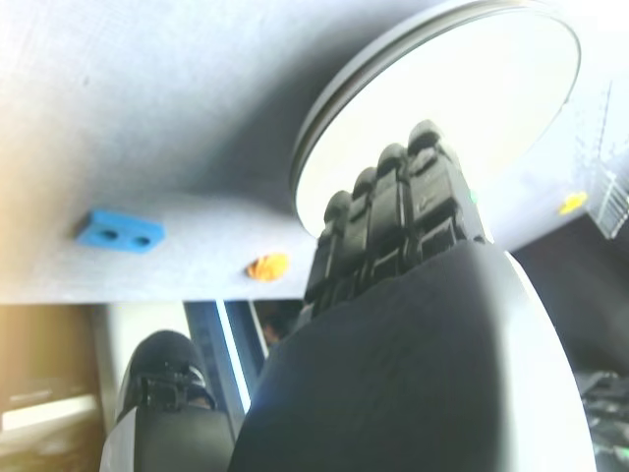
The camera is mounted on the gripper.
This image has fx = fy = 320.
lens-to-surface at x=129, y=136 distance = 5.8 in.
sensor-to-surface at x=22, y=360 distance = 20.9 in.
measured depth of the surface at x=191, y=75 = 5.4 in.
